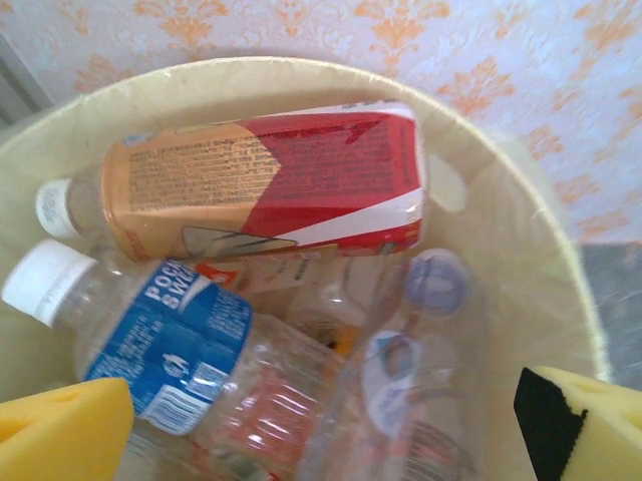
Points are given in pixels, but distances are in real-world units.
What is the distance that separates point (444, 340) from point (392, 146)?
0.09m

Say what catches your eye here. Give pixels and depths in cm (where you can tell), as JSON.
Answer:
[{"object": "blue-labelled bottle", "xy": [170, 350], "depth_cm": 14.7}, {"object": "red-and-orange bottle", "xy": [267, 195], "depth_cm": 16.4}, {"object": "clear bottle", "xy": [411, 401]}, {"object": "bin", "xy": [532, 229], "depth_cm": 16.1}]

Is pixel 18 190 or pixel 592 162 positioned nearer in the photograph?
pixel 18 190

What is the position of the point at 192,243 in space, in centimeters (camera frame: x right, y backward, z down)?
(-5.5, -17.5, 0.1)

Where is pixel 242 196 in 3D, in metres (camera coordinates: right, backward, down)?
(-0.031, -0.165, -0.019)

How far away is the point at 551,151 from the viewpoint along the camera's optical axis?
1.187 feet

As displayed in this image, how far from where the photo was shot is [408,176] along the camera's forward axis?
6.32 inches

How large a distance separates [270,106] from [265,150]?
0.200 ft

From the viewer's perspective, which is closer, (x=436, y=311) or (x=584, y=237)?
(x=436, y=311)

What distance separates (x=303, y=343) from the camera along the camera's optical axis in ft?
0.61

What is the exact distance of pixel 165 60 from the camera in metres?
0.29

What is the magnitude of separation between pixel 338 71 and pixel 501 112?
7.44 inches

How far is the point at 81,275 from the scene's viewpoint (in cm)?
15.9

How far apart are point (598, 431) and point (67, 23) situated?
34.1 cm

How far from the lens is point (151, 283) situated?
0.16 metres

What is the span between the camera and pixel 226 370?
0.501 ft

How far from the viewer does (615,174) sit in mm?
388

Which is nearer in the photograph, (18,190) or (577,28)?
(18,190)
